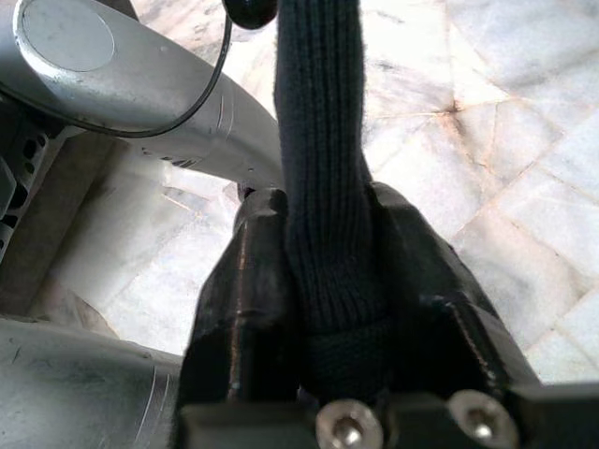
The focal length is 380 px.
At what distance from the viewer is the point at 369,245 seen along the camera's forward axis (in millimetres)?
71

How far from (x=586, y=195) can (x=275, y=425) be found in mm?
953

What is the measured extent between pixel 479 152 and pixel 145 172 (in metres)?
0.865

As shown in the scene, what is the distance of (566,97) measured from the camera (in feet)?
2.853

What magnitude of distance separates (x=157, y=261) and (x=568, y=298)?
0.912 m

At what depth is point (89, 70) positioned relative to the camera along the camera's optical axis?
0.815ft

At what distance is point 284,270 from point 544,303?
83.9cm

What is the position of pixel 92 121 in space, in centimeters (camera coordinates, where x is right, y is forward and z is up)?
(-15.0, 27.0, 7.1)

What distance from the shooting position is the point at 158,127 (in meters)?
0.290

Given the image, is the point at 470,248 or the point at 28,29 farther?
the point at 470,248

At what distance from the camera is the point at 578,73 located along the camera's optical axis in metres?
0.883

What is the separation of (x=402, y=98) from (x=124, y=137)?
80.5cm

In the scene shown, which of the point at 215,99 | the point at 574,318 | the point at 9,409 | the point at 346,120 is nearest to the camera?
the point at 346,120

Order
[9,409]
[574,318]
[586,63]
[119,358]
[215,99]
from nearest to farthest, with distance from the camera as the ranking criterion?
1. [9,409]
2. [119,358]
3. [215,99]
4. [574,318]
5. [586,63]

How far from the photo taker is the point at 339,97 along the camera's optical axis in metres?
0.061

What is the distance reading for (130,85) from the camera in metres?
0.265

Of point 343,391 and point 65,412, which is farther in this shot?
point 65,412

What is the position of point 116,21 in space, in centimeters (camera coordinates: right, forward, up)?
(-13.0, 26.4, 14.0)

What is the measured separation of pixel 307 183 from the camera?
6.3 centimetres

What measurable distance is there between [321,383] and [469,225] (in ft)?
2.734

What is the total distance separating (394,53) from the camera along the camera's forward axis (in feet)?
3.285

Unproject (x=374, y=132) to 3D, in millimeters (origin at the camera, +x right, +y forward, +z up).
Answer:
(185, 933, 216)

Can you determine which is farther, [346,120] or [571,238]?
[571,238]
